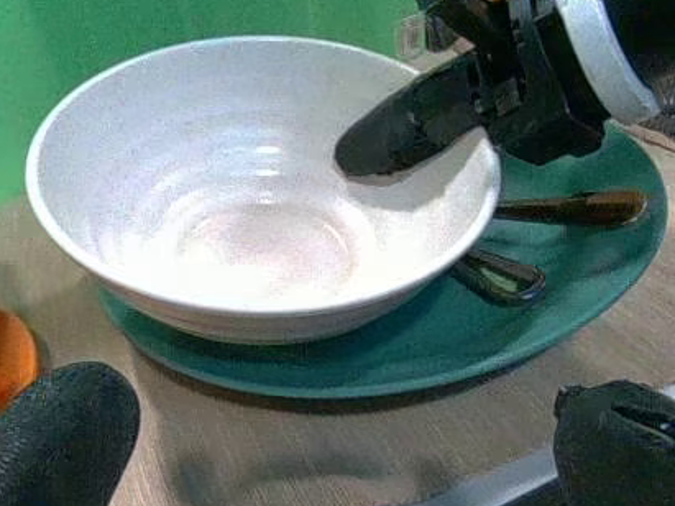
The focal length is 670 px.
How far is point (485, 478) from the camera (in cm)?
20.7
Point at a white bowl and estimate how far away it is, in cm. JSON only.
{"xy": [186, 178], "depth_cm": 29.1}
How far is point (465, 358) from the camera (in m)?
0.21
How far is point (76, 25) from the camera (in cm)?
37.0
